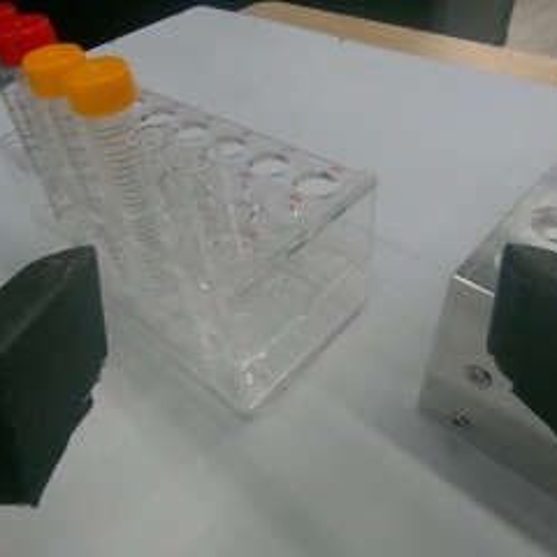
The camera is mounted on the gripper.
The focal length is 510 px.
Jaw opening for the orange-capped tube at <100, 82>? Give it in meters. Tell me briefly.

The orange-capped tube at <100, 82>: about 0.019 metres.

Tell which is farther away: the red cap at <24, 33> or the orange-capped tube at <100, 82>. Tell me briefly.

Looks like the red cap.

